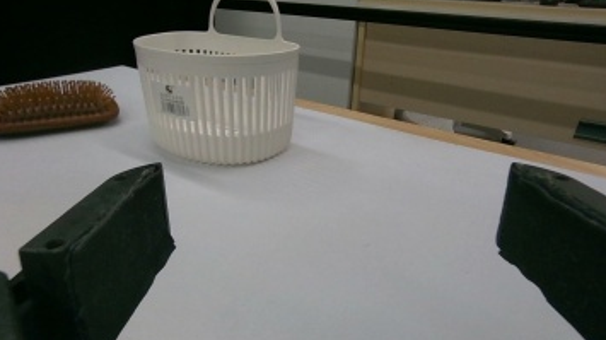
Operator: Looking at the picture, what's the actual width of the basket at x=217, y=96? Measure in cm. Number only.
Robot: 14.5
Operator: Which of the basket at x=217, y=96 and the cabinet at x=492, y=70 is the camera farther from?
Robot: cabinet
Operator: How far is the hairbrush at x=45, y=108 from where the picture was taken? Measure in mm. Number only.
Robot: 398
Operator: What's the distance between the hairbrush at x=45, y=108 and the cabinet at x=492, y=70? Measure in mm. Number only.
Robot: 1319
